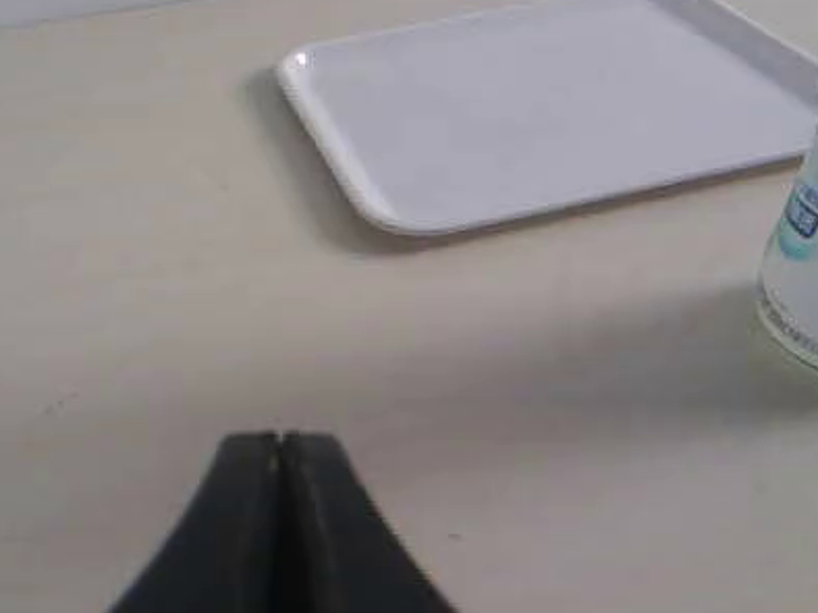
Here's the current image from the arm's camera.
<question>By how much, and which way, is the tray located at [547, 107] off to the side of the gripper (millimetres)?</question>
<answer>137 right</answer>
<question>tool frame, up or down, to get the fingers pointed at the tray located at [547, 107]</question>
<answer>down</answer>
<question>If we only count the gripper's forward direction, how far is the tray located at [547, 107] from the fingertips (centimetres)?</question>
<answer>42</answer>
